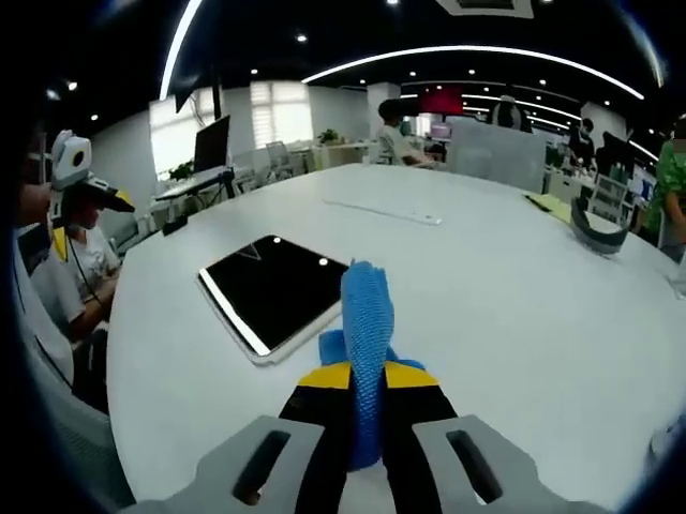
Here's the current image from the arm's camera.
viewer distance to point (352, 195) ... 0.593 m
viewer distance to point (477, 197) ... 0.553 m
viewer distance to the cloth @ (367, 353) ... 0.097 m
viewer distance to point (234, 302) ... 0.241 m
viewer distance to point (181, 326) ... 0.212 m
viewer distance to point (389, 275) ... 0.278 m
